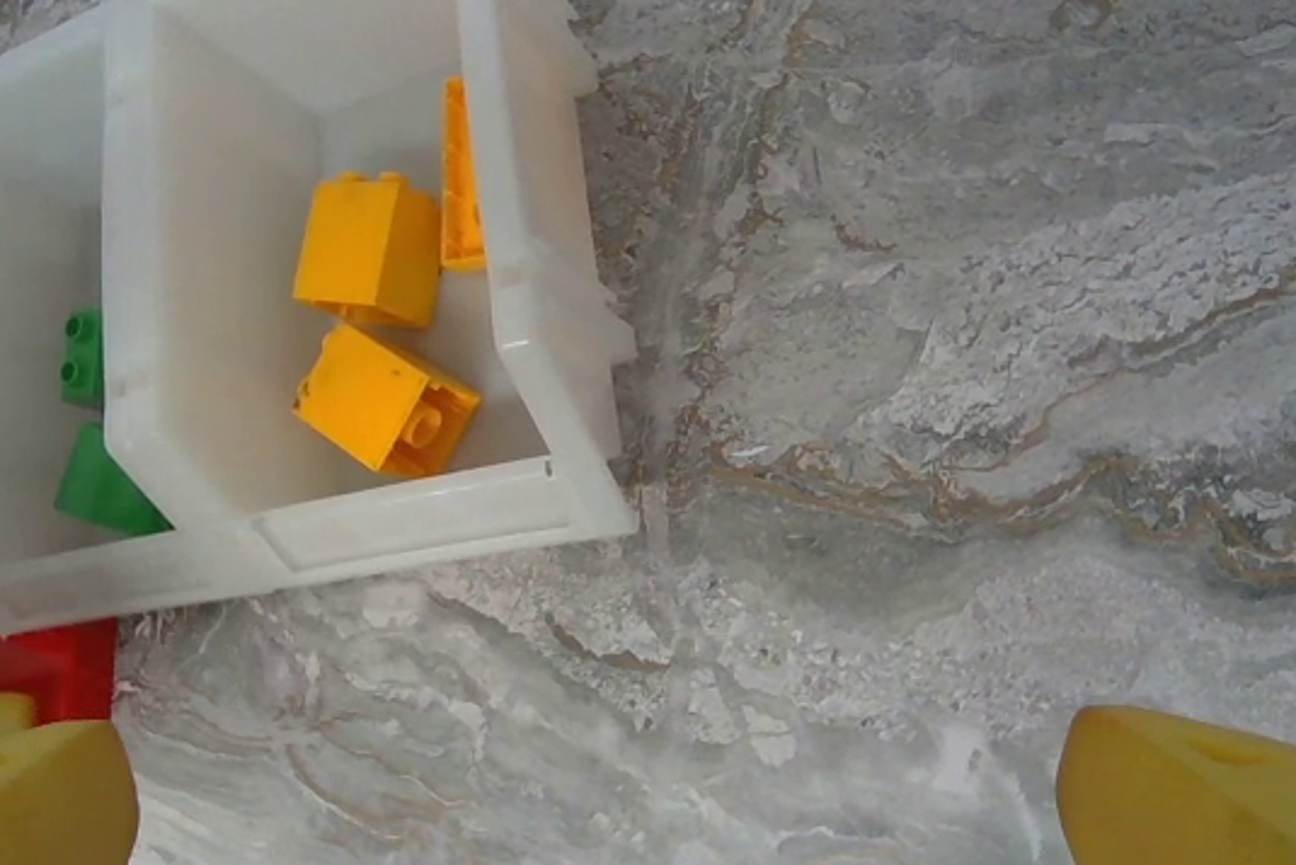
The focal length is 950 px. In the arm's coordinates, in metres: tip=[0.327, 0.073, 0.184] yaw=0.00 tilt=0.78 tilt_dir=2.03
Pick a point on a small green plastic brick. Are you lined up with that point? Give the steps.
Small green plastic brick: at (81, 379)
Going straight down, the gripper lands at: (861, 678)
Gap right in the picture ≈ -0.257 m
Gap up in the picture ≈ 0.104 m
Picture right, in the arm's axes = (cos(yaw), sin(yaw)) = (cos(0.00), sin(0.00)) = (1.000, 0.000)
Picture up, in the arm's axes = (-sin(yaw), cos(yaw)) = (0.000, 1.000)
Move = gap right × picture right + gap up × picture up = -0.257 × (1.000, 0.000) + 0.104 × (0.000, 1.000) = (-0.257, 0.104) m
New position = tip + move = (0.327, 0.073) + (-0.257, 0.104) = (0.070, 0.177) m
Distance to move = √((-0.257)² + 0.104²) = 0.277 m
Lined up (within 0.02 m)? 0.277 ≥ 0.02, so no
